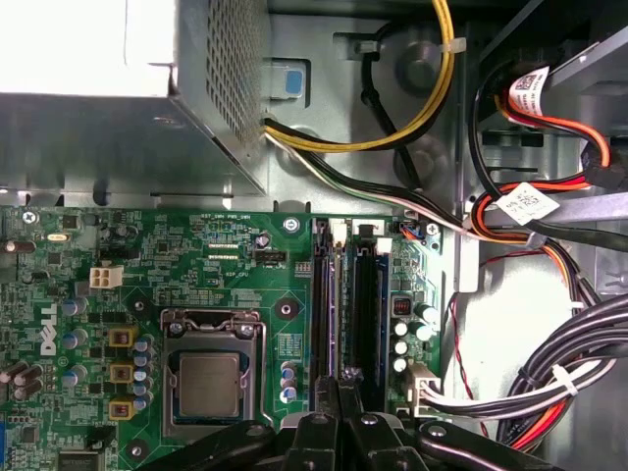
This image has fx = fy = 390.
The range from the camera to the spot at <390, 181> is 8.3 in.
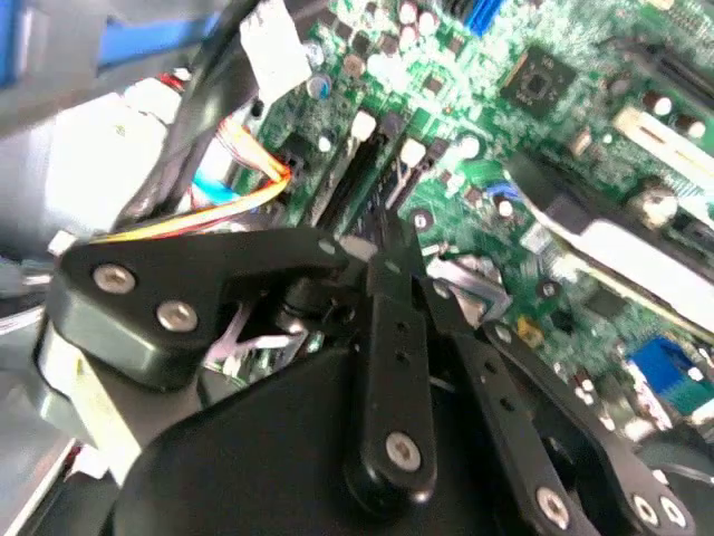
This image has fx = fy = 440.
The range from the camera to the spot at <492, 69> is 6.5 in.
